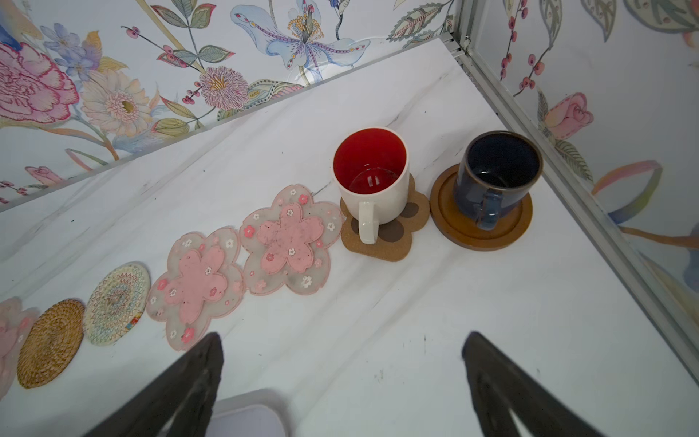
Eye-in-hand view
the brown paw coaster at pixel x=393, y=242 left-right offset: right 0.068m
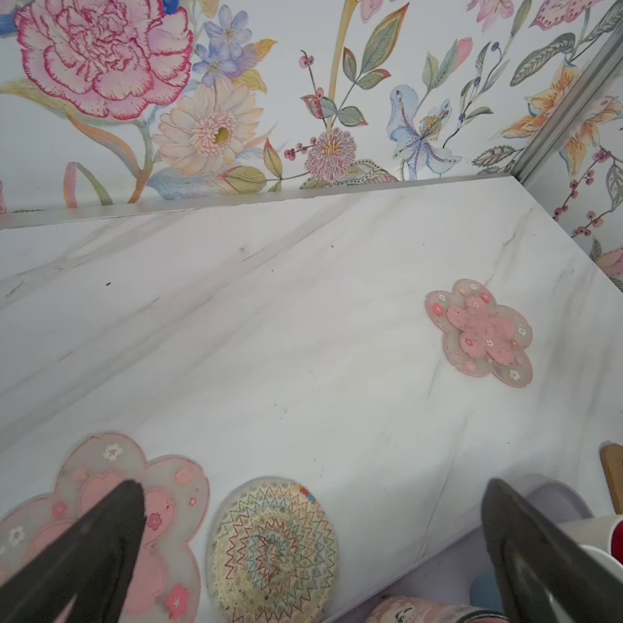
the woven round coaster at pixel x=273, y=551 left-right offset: left 0.031m
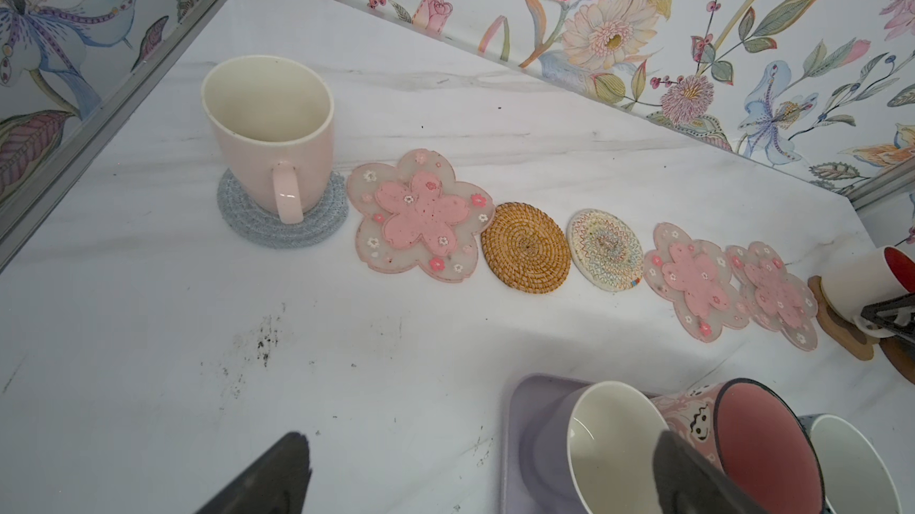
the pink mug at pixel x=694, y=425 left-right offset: right 0.144m
